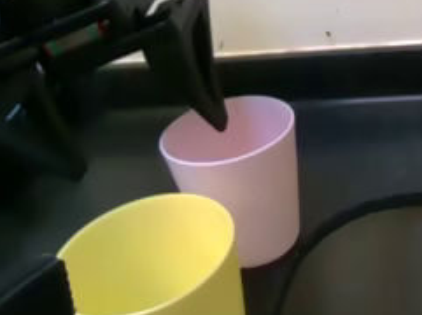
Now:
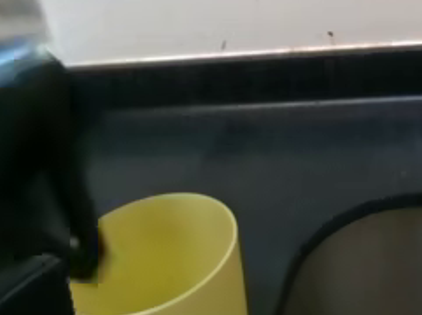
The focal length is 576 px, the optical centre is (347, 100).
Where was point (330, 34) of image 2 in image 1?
[327, 34]
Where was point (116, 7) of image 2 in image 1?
hidden
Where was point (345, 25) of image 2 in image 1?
[343, 25]
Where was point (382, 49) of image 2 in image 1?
[380, 49]
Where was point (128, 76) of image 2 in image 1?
[127, 76]
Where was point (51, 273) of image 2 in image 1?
on the gripper
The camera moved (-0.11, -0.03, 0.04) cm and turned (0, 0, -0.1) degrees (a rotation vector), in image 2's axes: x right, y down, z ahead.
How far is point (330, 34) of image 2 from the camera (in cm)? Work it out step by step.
In image 1: (327, 34)
Lens distortion: small
Corrected for the turn = (327, 34) rotated by (0, 0, 0.1) degrees = (327, 34)
Disparity in x = 327 - 330 = -3 px, too small to triangulate
Estimated depth ≈ 50.3 cm
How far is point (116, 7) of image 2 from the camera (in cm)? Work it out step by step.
In image 1: hidden, so can't triangulate
Estimated depth ≈ 51.7 cm
